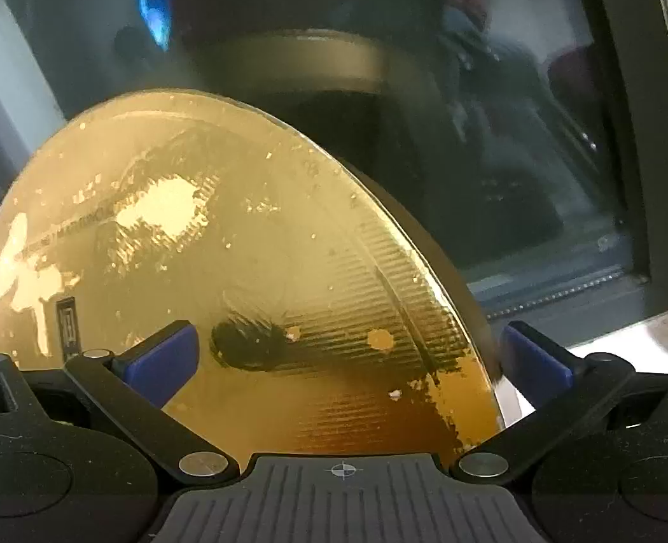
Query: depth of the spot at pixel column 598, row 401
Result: roughly 7.2 cm
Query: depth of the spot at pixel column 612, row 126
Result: roughly 20.7 cm
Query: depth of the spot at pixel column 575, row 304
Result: roughly 26.8 cm
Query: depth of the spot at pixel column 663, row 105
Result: roughly 18.3 cm
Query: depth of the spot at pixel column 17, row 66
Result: roughly 24.6 cm
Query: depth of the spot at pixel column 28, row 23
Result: roughly 22.7 cm
